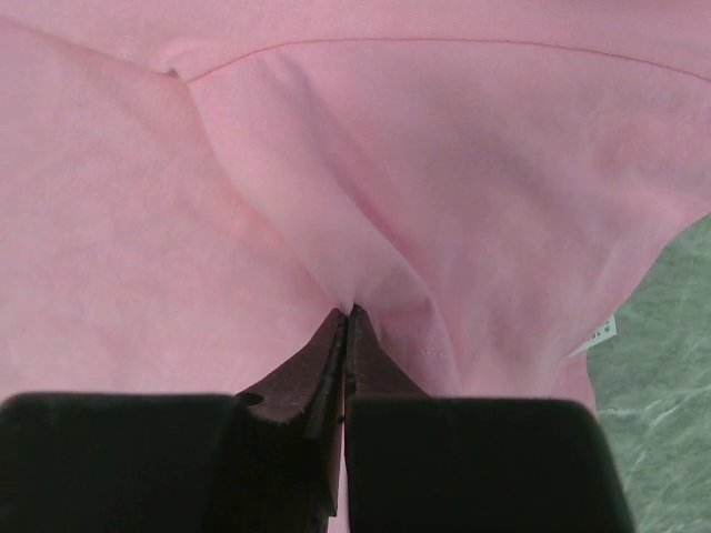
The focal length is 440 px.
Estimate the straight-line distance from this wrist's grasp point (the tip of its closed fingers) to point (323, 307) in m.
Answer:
0.025

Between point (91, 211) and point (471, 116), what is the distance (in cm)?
12.8

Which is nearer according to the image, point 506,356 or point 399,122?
point 399,122

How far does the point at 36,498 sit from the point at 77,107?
0.421 feet

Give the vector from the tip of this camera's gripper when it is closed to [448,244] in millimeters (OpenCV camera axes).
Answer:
(38, -26, 20)

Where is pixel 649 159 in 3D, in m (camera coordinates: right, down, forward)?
(0.108, -0.040, 0.165)

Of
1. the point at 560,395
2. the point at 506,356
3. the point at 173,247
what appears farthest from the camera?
the point at 560,395

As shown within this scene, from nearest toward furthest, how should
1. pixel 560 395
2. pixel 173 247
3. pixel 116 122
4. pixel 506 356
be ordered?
1. pixel 116 122
2. pixel 173 247
3. pixel 506 356
4. pixel 560 395

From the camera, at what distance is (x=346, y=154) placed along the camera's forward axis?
5.80 inches

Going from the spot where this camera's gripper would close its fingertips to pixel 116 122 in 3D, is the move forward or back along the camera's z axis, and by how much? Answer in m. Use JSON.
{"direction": "back", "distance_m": 0.021}

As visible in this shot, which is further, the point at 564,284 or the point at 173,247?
the point at 564,284

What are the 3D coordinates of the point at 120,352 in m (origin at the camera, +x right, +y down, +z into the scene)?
(-0.090, 0.033, 0.161)

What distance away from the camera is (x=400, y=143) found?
5.90 inches

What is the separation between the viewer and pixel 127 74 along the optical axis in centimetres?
12.5

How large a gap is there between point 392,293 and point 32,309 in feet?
0.407

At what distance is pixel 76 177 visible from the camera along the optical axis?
131 millimetres

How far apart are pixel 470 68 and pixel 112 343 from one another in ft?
0.519

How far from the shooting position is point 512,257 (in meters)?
0.175

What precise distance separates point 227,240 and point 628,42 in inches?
6.07

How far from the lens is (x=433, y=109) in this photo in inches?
5.75

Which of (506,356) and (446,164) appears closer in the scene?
(446,164)

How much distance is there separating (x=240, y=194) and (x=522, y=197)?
10.3 centimetres

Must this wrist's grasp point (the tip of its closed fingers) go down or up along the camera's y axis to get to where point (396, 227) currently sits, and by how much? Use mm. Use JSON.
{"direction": "up", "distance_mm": 32}

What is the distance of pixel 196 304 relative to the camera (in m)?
0.160

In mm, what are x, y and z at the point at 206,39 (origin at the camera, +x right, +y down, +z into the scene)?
(-45, -64, 123)

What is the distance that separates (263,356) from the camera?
0.576ft

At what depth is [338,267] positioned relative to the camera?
154mm
